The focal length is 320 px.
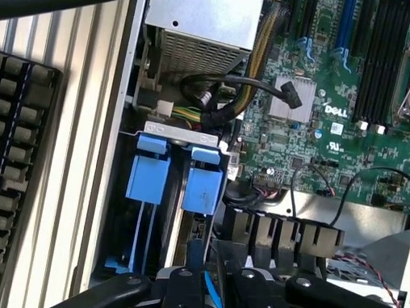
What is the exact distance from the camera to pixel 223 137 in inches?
10.99

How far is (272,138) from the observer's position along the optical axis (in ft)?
1.129

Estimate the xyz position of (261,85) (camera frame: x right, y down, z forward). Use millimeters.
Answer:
(43, -53, 251)

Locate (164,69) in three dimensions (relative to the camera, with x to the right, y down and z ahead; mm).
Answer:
(-35, -72, 271)

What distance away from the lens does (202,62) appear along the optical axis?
0.226 metres

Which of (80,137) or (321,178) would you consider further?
(321,178)

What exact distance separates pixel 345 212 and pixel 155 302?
0.328m

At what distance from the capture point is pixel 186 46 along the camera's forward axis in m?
0.196

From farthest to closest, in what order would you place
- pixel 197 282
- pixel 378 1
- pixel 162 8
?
1. pixel 378 1
2. pixel 162 8
3. pixel 197 282

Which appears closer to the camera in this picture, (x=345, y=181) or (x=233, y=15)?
(x=233, y=15)

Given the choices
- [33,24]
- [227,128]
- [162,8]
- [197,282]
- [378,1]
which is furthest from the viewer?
[378,1]

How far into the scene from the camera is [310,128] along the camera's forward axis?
35.1 centimetres

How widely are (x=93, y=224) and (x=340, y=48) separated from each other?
0.299 metres

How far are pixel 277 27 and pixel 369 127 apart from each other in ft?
0.536

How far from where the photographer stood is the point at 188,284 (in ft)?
0.327

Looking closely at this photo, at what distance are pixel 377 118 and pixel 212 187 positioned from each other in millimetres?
254

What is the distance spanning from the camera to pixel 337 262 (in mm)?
329

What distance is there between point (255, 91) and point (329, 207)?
0.186m

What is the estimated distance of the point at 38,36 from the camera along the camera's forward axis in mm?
318

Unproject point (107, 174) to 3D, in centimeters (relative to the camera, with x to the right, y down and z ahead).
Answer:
(-5.3, 1.1, 16.9)

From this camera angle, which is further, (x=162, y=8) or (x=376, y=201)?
(x=376, y=201)

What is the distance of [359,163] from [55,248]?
0.345 meters

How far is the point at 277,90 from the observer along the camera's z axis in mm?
260
